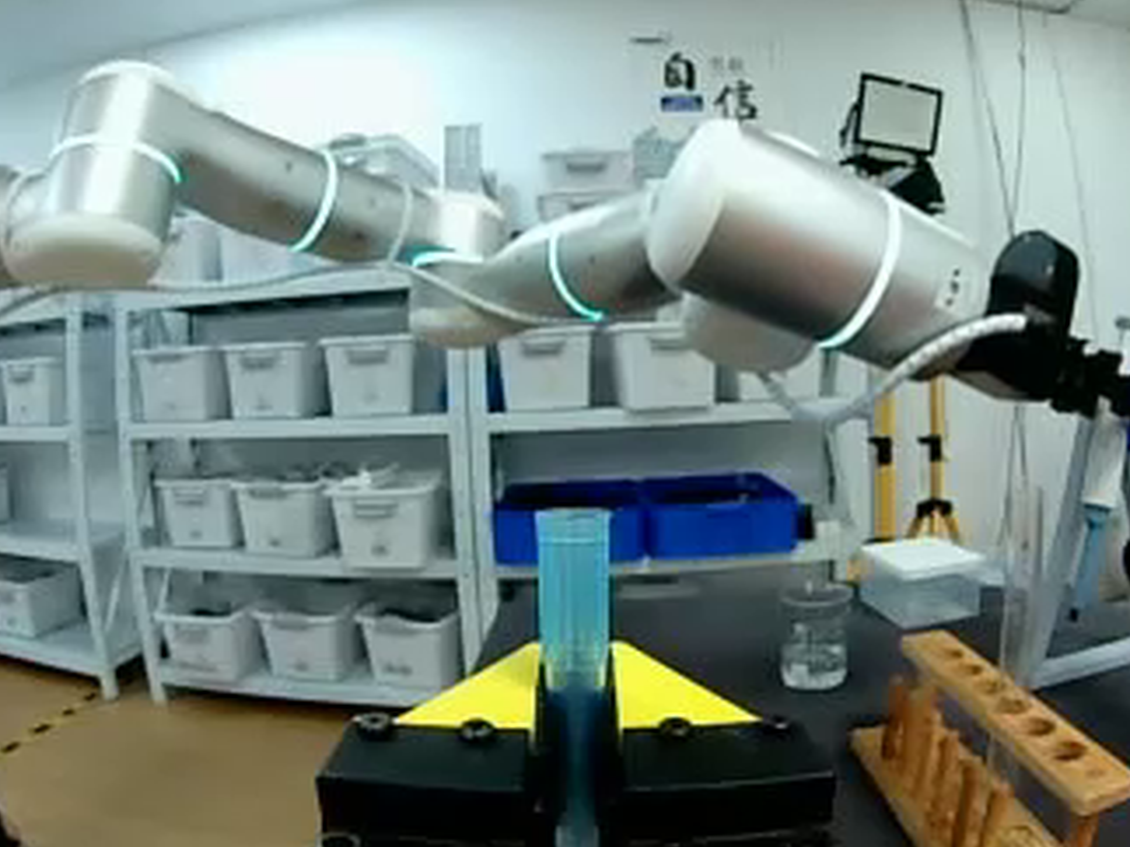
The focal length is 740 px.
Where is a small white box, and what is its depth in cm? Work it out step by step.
Location: (547, 362)
Edge pixels: (500, 373), (590, 365)
Apparent size = √((590 − 500)² + (373 − 365)²) = 90 px
Physical size ≈ 25.6 cm
Distance = focal length × physical size / apparent size = 740 × 25.6 / 90 = 210.5 cm
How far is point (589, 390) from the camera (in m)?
2.224
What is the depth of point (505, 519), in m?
2.013
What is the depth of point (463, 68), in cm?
261.2
